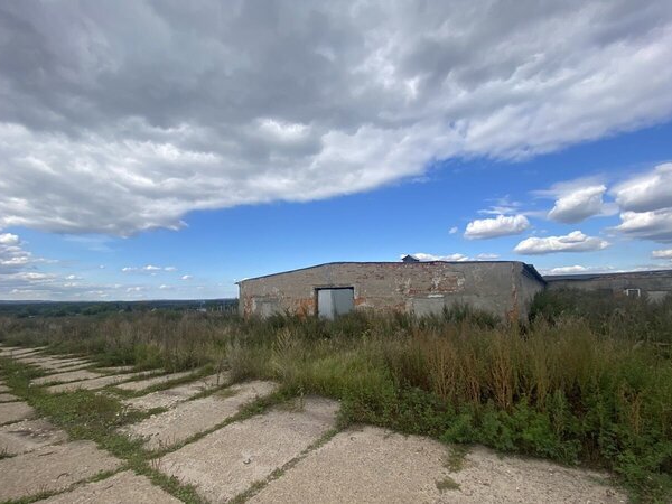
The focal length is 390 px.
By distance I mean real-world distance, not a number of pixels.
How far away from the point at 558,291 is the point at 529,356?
18.7 metres

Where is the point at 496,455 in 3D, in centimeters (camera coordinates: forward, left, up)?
(367, -150, -191)

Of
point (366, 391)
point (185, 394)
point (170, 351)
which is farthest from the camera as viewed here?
point (170, 351)

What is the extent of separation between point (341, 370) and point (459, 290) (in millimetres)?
9394

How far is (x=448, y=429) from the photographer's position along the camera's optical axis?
3991 mm

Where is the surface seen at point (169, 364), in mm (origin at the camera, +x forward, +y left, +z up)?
(8459, 3632, -2471)

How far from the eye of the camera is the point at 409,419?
14.2 feet

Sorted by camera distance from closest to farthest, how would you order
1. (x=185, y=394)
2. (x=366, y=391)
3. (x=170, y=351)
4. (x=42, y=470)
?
(x=42, y=470) → (x=366, y=391) → (x=185, y=394) → (x=170, y=351)

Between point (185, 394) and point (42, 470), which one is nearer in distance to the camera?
point (42, 470)

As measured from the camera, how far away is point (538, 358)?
14.3 feet

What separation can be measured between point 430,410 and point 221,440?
7.70 feet

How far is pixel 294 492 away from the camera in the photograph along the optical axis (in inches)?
125

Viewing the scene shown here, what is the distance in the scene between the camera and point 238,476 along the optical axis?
3.47 meters

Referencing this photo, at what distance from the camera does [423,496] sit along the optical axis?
304 cm

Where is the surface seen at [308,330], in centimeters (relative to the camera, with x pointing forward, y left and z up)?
(1185, 84, -242)

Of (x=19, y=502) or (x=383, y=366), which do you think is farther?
(x=383, y=366)

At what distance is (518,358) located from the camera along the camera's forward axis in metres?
4.62

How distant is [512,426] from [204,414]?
12.4 ft

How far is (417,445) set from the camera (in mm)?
3933

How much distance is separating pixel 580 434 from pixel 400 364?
88.1 inches

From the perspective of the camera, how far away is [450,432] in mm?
3899

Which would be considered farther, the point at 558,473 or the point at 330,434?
the point at 330,434

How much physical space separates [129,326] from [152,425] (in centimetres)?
1269
